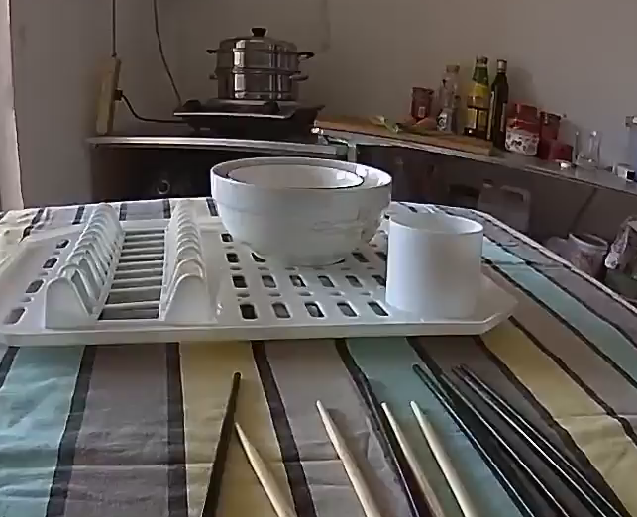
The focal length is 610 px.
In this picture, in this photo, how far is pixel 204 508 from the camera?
22.5cm

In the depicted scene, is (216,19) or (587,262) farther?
(216,19)

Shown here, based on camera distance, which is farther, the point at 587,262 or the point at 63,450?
the point at 587,262

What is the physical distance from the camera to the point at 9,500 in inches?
8.49

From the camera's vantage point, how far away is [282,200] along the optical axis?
0.470 metres

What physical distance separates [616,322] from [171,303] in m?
0.381

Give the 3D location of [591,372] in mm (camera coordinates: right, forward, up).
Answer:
(194, 394, -68)

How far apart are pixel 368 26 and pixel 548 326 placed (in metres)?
1.613

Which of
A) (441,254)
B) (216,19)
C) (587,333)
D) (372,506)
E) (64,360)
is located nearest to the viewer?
(372,506)

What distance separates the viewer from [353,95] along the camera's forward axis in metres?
1.931

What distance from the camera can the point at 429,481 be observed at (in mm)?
260

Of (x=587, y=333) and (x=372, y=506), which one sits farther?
(x=587, y=333)

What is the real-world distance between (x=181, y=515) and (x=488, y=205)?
5.421 feet

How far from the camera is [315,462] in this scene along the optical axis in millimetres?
266

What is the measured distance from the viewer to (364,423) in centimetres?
30.1

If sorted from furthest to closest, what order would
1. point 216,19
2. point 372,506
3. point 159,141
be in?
point 216,19, point 159,141, point 372,506

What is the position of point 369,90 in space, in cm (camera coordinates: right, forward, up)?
(17.3, 191.4, 54.6)

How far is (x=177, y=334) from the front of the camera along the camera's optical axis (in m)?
0.354

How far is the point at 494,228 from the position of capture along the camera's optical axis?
76.4cm

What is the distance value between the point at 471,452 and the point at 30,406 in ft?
0.755

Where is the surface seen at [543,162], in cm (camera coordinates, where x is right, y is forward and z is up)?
(58.9, 152.4, 27.7)

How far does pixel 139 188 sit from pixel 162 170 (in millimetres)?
96

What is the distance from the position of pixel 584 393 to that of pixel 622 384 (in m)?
0.043
